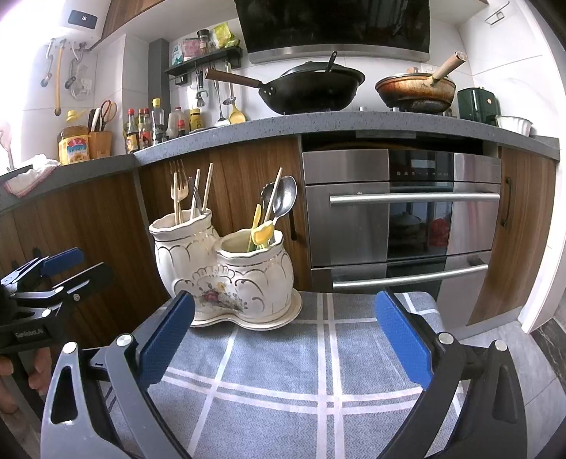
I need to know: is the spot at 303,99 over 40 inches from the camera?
no
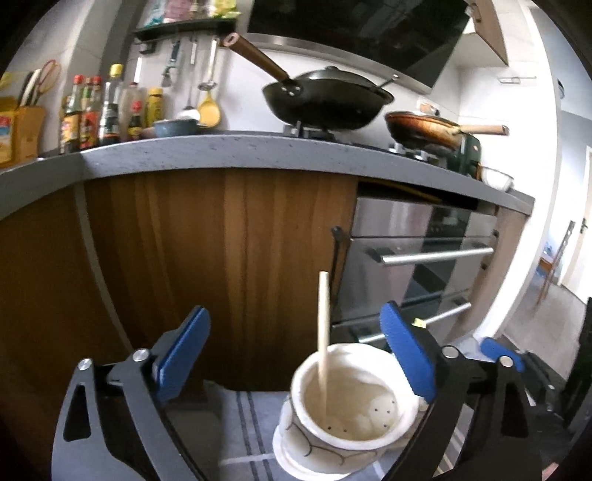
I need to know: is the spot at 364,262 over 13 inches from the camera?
yes
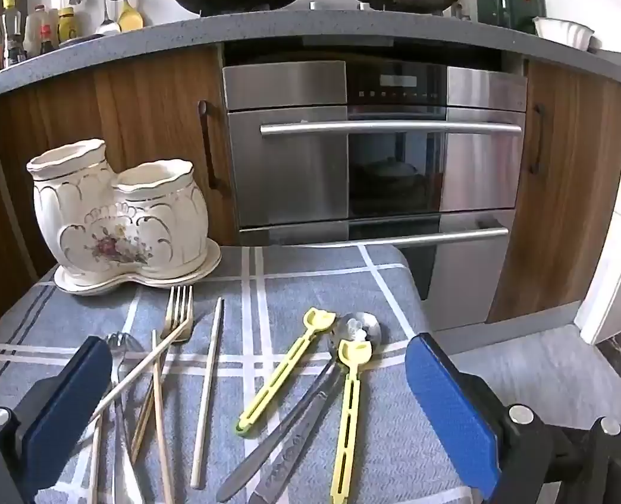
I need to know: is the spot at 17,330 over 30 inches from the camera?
no
